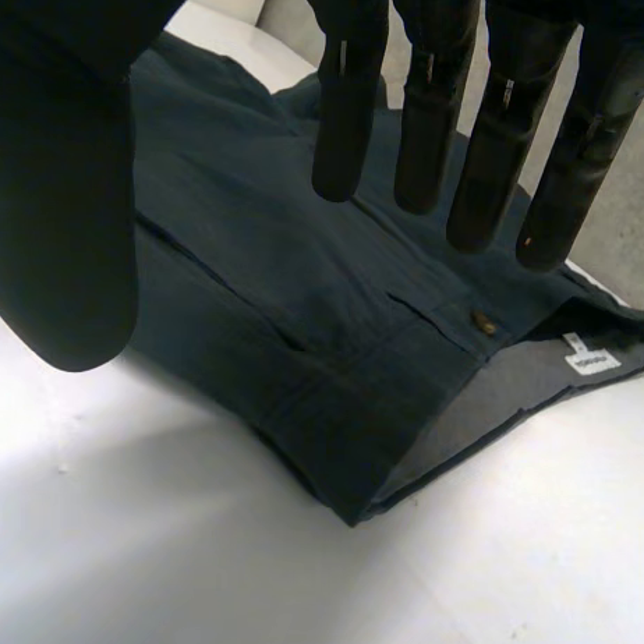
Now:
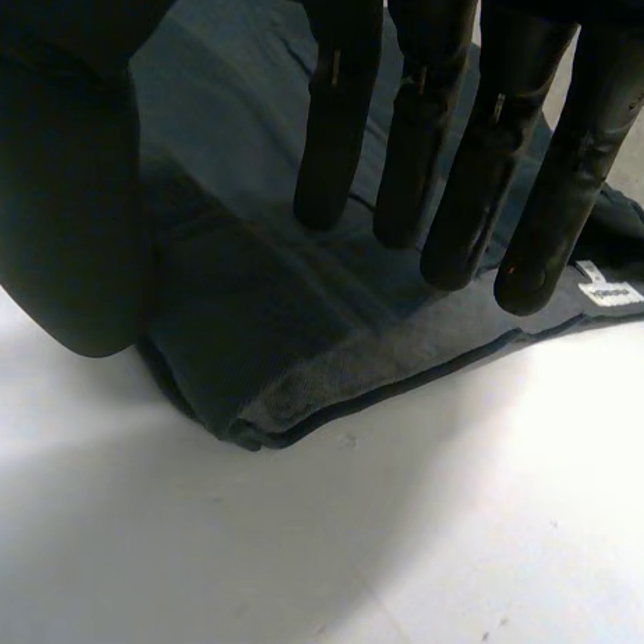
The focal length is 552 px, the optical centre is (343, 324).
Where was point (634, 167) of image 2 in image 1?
[609, 234]
